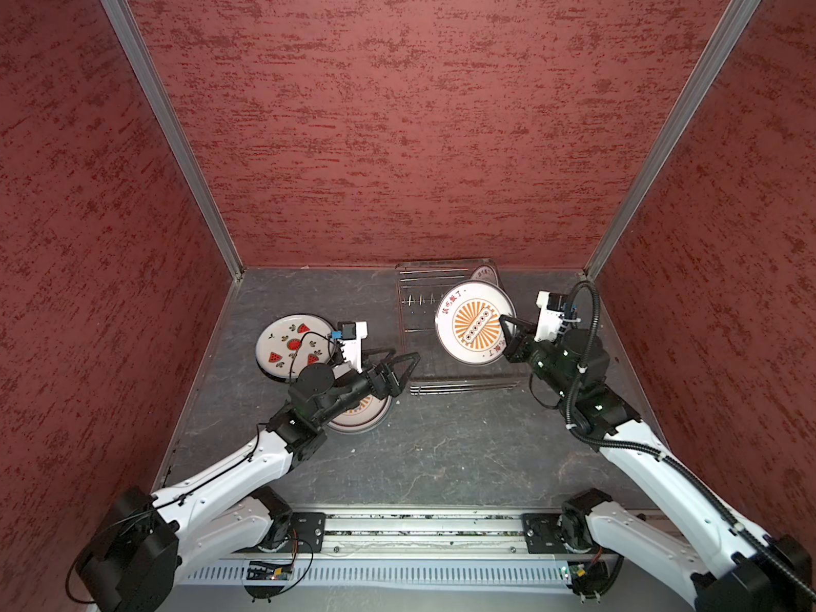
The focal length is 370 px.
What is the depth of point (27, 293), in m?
0.563
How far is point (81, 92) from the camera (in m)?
0.656
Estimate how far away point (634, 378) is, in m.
1.053
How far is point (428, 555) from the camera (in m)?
0.734
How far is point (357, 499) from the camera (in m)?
0.798
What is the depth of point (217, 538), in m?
0.535
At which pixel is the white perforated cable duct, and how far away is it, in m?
(307, 575), 0.707 m
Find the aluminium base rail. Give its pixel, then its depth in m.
(347, 534), 0.763 m
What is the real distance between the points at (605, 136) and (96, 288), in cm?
118.0
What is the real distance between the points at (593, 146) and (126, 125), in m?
1.088
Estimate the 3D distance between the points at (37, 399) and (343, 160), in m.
0.779
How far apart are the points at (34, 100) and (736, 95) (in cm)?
127.1
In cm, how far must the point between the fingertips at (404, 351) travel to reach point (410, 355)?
5.4
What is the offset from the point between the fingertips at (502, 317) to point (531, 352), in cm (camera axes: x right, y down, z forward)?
2.7, 5.9, -9.5
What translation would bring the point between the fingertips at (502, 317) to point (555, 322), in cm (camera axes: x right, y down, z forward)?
6.5, 0.4, -10.7
